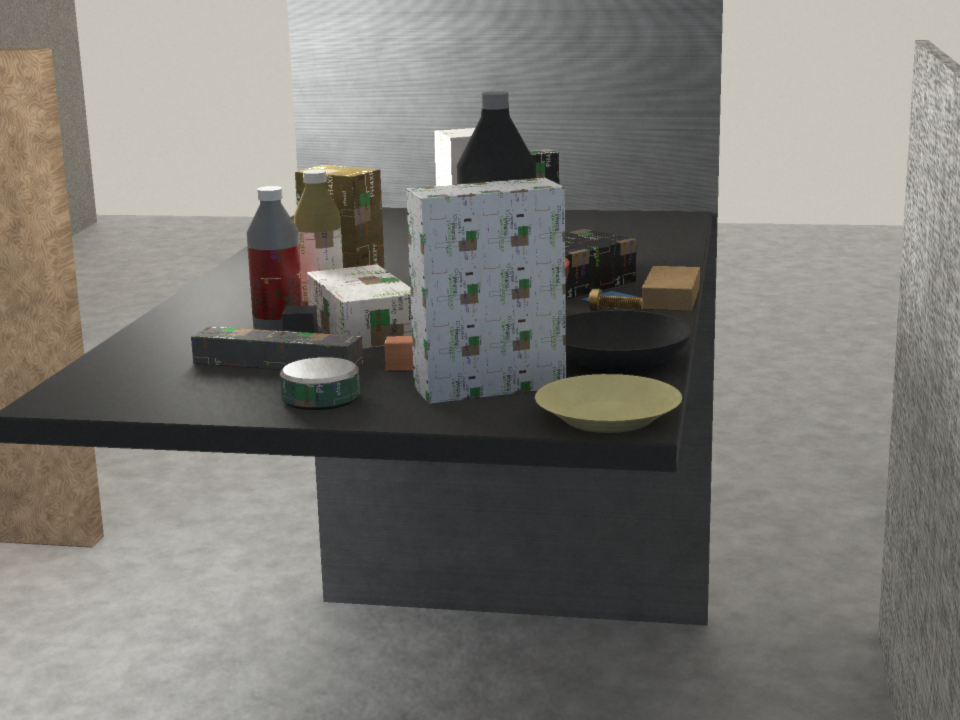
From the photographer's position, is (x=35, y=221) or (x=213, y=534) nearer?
(x=35, y=221)

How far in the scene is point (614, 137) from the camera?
8.199 feet

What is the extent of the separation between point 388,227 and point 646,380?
986 mm

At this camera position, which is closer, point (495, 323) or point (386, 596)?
point (495, 323)

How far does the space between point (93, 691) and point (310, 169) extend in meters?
1.103

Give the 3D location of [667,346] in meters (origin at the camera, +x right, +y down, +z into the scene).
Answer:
(0.207, -0.015, 1.608)

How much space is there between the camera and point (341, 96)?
2.564m

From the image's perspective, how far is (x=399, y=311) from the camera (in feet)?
5.789

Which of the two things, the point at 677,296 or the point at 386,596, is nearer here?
the point at 677,296

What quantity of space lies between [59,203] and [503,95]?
1.609 meters

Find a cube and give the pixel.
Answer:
(300, 319)

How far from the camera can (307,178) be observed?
74.30 inches

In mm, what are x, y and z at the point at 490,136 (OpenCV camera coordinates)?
(11, -243, 1584)

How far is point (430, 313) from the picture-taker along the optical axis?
5.014 feet

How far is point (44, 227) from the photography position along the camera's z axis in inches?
115.67

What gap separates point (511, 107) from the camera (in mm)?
2516

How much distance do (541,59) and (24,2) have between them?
153.90 inches

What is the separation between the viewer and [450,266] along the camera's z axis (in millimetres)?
1521
